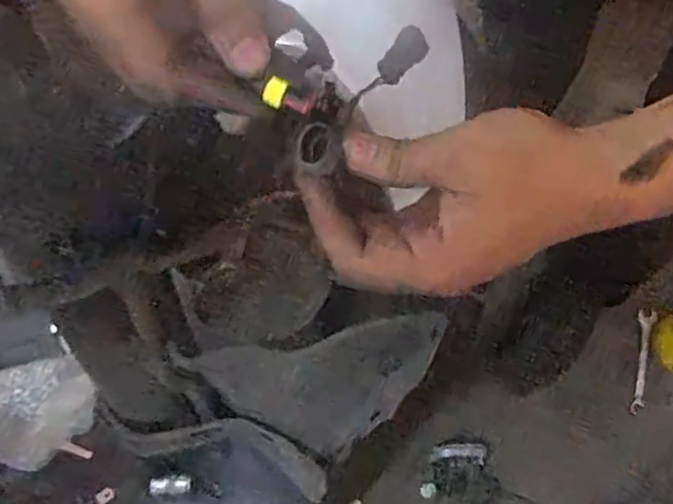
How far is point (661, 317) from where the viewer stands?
966mm

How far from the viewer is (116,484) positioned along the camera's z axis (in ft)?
2.191

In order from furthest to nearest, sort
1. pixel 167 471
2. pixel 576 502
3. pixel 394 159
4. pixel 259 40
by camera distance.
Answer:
pixel 576 502
pixel 167 471
pixel 394 159
pixel 259 40

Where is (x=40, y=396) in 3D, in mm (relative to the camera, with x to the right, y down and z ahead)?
(-260, 129, 624)

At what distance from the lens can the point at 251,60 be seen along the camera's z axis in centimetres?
25.4

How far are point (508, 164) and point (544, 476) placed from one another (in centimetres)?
81.7

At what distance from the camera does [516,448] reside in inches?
38.01

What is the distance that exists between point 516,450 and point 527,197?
801 mm

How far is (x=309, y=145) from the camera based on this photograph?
0.277 meters

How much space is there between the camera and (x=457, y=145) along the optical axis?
0.265 meters

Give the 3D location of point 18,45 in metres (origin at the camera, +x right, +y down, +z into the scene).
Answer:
(-0.149, -0.098, 0.329)

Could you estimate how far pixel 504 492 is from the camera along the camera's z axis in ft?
3.092

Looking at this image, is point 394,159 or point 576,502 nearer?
point 394,159

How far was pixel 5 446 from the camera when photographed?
25.16 inches

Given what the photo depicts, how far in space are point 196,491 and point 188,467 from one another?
0.025 m

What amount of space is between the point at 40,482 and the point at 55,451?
2.9 cm

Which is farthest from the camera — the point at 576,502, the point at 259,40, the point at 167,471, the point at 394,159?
the point at 576,502

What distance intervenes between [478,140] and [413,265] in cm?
5.8

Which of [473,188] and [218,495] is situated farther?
[218,495]

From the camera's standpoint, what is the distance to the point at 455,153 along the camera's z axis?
0.265 meters

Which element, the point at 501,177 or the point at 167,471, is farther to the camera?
the point at 167,471

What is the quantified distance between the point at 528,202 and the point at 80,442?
0.568m

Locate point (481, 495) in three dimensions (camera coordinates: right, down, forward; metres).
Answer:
(0.211, 0.352, 0.939)
